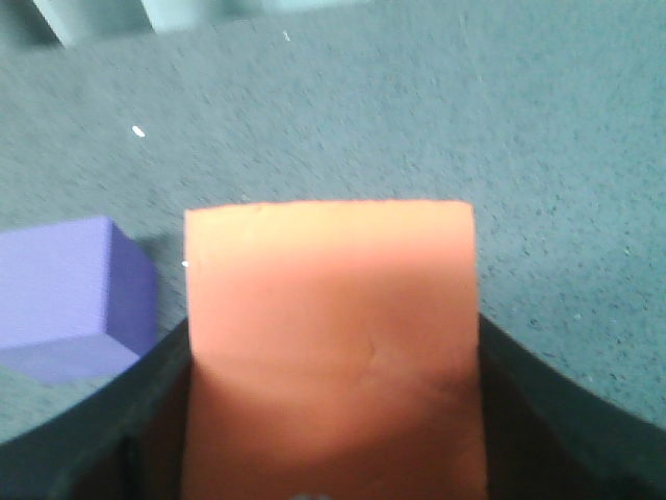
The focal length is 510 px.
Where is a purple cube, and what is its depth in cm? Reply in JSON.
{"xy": [77, 281], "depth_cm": 23.8}
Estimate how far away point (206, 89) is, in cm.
37.9
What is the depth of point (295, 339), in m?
0.093
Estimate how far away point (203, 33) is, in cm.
40.9
